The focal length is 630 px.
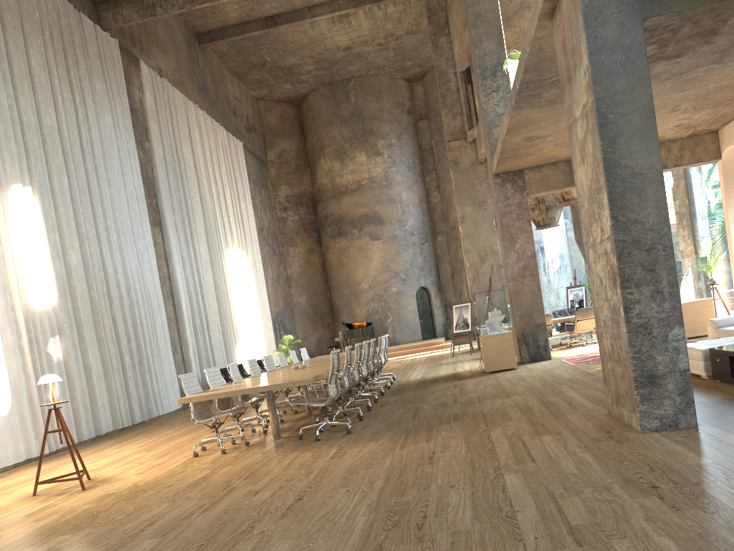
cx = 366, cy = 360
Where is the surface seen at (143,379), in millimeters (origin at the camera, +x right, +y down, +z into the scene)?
(-4738, 404, 13325)

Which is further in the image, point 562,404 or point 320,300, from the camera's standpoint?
point 320,300

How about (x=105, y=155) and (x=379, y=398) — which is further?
(x=105, y=155)

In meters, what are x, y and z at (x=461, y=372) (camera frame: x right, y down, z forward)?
(1.97, 0.25, 13.08)

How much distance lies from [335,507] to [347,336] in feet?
68.2

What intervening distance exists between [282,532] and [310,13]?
65.6ft

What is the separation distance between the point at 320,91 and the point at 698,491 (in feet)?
86.1

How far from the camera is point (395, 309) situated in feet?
87.1

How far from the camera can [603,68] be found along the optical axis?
16.5ft

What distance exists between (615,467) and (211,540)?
2.77m

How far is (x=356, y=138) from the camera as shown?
1031 inches

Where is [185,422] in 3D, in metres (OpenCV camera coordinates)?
(-3.47, 1.19, 12.04)

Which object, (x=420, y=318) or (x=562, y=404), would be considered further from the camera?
(x=420, y=318)

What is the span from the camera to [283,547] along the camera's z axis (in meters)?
3.78

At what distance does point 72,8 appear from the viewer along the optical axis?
1279 centimetres

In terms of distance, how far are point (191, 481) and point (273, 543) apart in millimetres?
2626

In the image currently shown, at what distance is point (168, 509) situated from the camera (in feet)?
17.2

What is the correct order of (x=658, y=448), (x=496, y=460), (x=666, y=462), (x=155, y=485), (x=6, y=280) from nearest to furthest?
(x=666, y=462), (x=658, y=448), (x=496, y=460), (x=155, y=485), (x=6, y=280)

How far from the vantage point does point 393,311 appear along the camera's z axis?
1045 inches

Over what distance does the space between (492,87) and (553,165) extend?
1.96 metres

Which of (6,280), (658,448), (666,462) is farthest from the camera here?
(6,280)

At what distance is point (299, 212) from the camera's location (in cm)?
2764

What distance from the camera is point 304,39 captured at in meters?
22.1
